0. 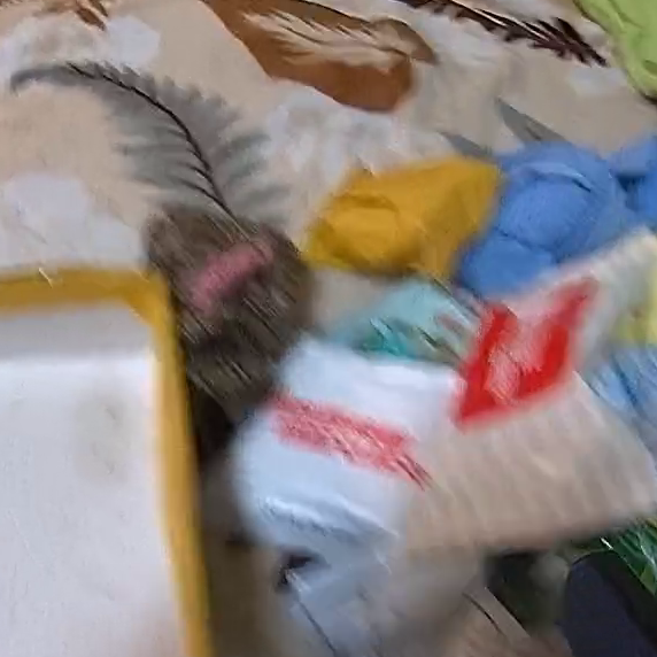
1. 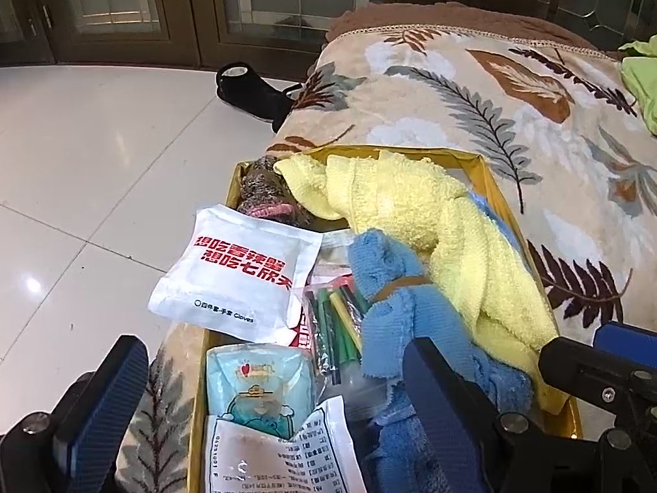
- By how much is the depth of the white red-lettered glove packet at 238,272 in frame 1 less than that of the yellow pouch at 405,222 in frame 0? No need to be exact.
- 5 cm
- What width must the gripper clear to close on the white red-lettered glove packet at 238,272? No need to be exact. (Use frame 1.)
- 7 cm
